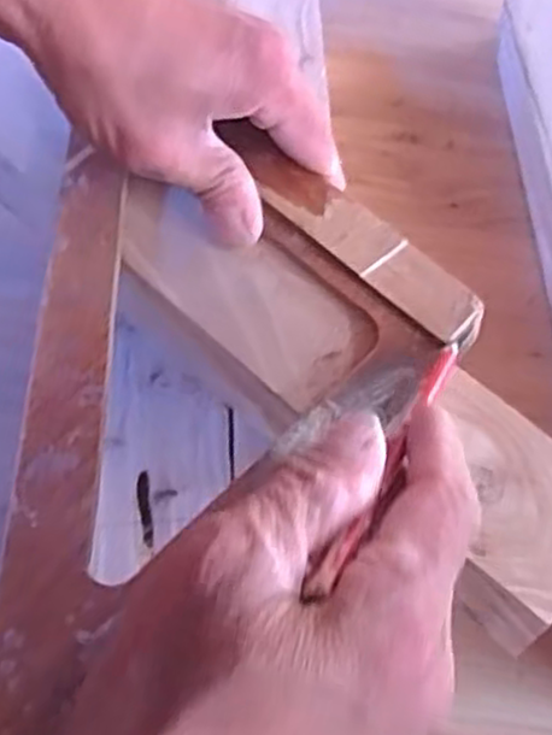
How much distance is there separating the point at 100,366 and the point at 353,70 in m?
0.343

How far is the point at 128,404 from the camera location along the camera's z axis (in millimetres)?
409

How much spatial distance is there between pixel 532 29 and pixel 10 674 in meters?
0.451

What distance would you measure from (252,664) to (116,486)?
0.203m

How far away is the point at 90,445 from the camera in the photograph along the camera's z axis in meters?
0.326

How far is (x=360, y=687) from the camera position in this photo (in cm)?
20.3

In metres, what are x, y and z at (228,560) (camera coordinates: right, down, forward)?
(-0.010, 0.045, 0.211)

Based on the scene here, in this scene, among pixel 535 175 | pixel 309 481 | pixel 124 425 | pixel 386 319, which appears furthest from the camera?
pixel 535 175

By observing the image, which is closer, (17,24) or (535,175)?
(17,24)

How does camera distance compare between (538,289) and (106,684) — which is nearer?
(106,684)

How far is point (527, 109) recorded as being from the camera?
49.9 centimetres

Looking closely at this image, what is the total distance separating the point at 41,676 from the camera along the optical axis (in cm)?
28.8

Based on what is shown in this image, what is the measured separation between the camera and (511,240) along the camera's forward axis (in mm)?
519

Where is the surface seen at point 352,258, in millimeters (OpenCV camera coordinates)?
(32, -46, 360)

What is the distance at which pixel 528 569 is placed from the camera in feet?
1.001

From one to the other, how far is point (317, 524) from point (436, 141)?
15.36 inches

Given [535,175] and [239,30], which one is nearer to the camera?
[239,30]

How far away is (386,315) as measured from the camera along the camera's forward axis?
1.157 feet

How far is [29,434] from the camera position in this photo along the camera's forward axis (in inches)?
12.88

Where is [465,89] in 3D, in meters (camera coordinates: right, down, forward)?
(0.129, -0.190, 0.573)

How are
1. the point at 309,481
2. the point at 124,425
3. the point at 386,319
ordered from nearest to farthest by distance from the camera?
the point at 309,481 → the point at 386,319 → the point at 124,425

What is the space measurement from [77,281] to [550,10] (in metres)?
0.365

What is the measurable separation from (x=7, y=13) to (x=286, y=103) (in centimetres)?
10.3
